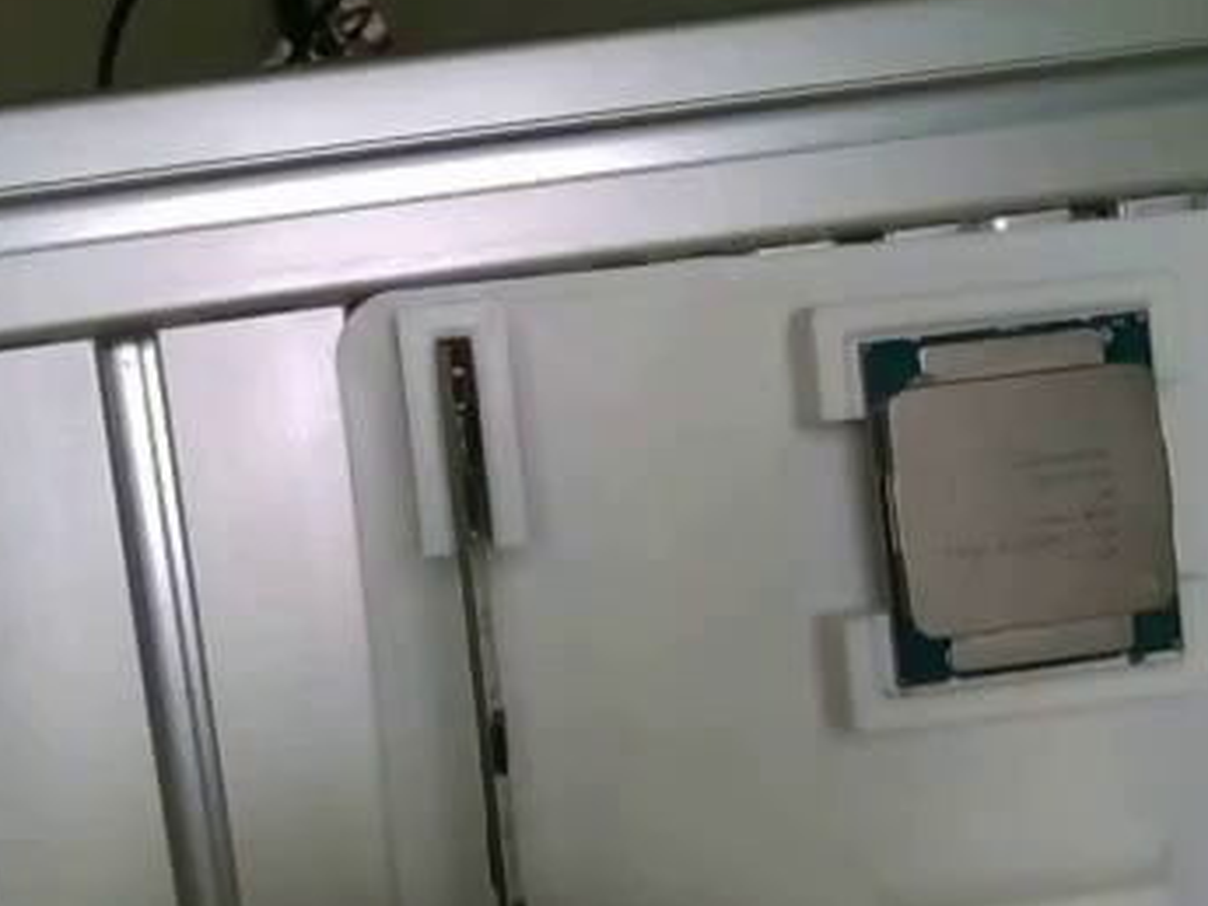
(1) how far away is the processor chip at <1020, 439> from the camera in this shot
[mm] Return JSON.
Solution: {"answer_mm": 205}
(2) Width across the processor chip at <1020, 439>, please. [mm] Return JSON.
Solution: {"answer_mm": 43}
